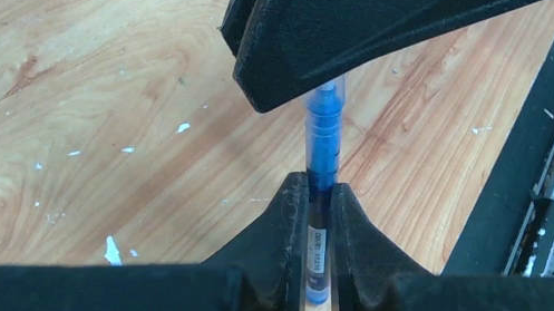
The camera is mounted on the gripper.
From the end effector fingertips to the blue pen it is 32 mm.
